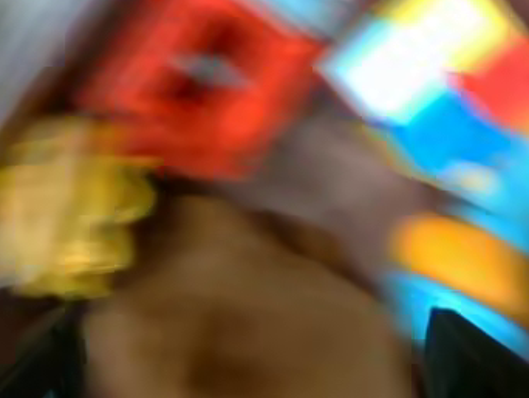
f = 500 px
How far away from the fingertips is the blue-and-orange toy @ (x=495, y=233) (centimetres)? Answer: around 10.8 centimeters
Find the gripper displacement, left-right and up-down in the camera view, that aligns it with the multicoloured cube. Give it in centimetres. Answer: right 5.3 centimeters, up 3.7 centimeters
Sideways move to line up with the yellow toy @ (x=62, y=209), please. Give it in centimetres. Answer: left 5.7 centimeters
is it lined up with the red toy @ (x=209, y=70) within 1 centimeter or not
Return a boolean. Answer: false
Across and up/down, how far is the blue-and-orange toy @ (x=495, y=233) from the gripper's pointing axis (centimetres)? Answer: right 7.9 centimeters, down 2.5 centimeters
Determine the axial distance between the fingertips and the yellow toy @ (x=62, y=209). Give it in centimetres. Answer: around 5.2 centimeters
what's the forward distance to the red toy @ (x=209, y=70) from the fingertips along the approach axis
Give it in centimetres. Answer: around 7.5 centimeters
